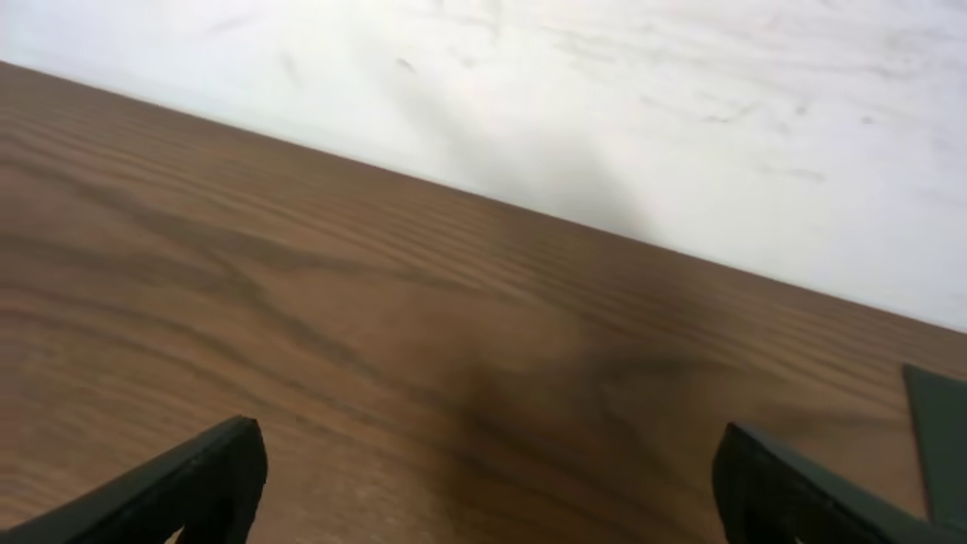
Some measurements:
Operator: The container at <943, 438>, left or right of the fingertips, and how much? Tell me briefly.
Robot: Estimate: 22.2 cm right.
Operator: Tell me the along-axis distance from the gripper's tips to the container at <943, 438>. Tell me briefly.
Robot: Something like 10.7 cm.
